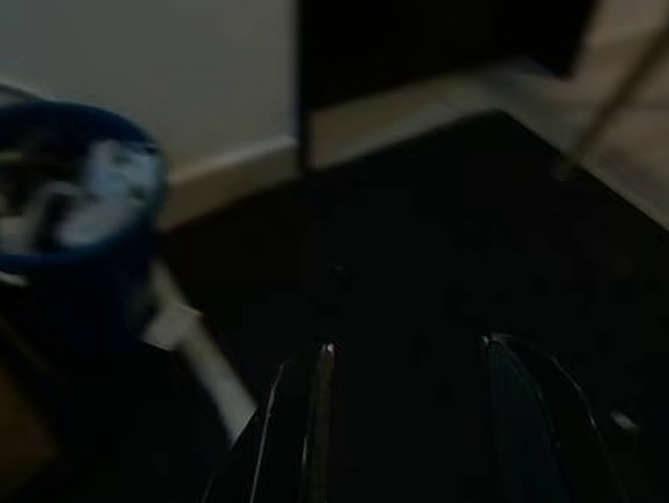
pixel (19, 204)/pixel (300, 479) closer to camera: pixel (300, 479)
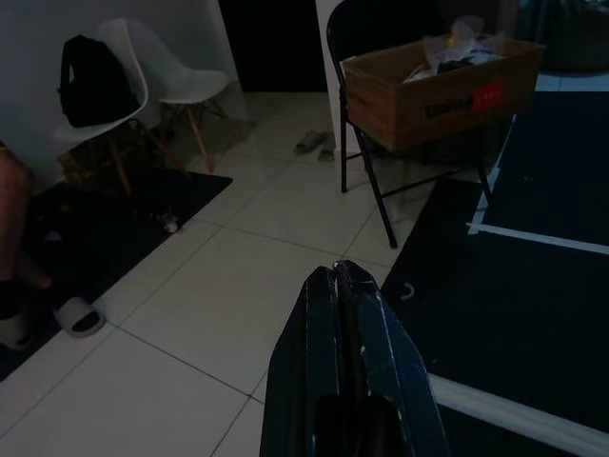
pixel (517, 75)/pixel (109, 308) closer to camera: pixel (517, 75)
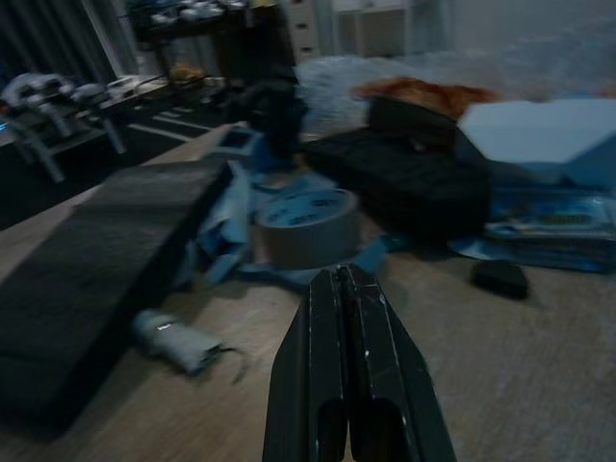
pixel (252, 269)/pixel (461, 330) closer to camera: pixel (461, 330)
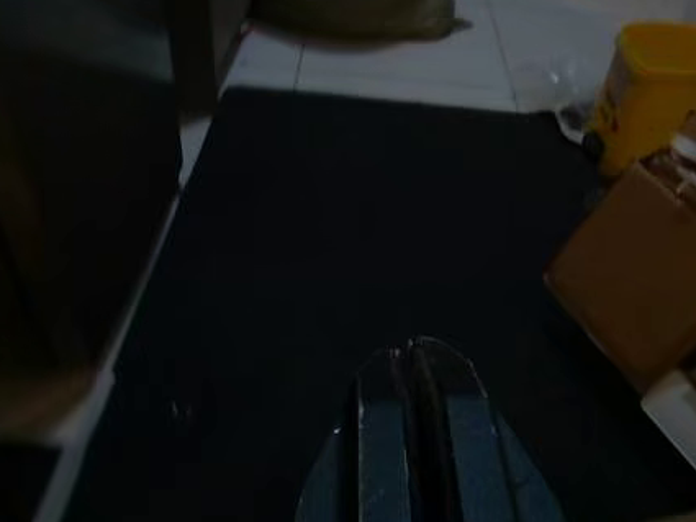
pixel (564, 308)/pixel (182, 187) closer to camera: pixel (564, 308)
